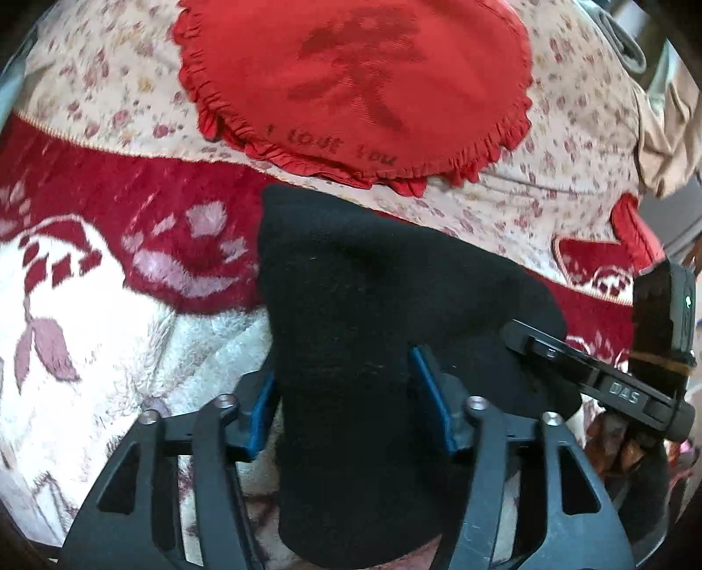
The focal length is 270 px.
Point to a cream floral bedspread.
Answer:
(570, 145)

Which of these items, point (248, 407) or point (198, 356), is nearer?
point (248, 407)

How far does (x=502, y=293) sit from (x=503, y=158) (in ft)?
1.018

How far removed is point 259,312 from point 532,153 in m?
0.476

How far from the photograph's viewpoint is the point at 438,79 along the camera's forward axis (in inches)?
7.22

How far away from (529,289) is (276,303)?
171 millimetres

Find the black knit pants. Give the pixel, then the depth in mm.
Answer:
(351,307), 93 mm

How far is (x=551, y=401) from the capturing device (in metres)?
0.130

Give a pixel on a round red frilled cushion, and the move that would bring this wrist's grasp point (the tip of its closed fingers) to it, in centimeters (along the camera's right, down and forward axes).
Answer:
[351,83], offset (0.3, -21.0, 5.3)

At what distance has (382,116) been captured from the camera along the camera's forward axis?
0.212 m

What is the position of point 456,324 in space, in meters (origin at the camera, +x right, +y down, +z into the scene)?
(0.057, 0.019, 0.133)

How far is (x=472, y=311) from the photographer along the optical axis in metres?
0.138

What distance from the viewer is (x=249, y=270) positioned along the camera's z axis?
0.151 meters

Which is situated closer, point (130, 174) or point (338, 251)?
point (338, 251)

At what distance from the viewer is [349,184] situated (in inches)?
10.94

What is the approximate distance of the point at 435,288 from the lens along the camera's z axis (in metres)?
0.124

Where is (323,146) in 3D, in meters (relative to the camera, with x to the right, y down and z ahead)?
(-0.023, -0.136, 0.237)

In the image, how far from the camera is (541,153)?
33.9cm

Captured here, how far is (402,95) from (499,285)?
0.184 metres

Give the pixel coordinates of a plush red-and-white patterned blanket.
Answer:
(88, 272)

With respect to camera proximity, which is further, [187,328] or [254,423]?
[187,328]
